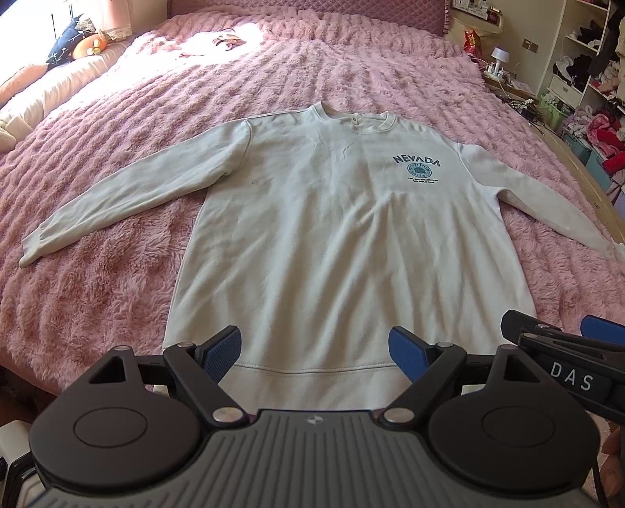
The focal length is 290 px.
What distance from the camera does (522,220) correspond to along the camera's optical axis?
42.7cm

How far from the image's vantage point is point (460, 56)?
47.25 inches

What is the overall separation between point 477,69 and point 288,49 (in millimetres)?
978

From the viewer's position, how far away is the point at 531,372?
68 mm

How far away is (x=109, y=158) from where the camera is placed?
18.78 inches

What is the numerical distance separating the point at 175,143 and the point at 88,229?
9.88 inches

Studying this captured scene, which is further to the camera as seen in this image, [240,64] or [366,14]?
[366,14]

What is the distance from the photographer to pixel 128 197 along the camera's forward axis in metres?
0.41

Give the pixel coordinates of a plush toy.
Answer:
[91,45]

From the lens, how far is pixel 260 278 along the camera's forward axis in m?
0.34

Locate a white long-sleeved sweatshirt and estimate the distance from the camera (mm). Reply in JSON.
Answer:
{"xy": [344, 234], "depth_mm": 380}

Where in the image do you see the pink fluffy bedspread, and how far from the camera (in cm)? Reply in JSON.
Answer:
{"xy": [116, 281], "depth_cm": 32.0}

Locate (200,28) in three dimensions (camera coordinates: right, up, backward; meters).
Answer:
(-0.672, 1.385, -1.224)

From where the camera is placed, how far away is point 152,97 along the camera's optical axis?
2.218ft

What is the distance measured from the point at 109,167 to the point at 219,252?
35.8cm

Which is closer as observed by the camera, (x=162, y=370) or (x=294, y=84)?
(x=162, y=370)

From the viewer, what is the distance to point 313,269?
1.153 feet

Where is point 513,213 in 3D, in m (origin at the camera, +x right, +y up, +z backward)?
(0.373, 0.088, -0.447)

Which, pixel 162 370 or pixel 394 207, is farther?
pixel 394 207

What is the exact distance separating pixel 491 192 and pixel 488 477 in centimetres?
53.4
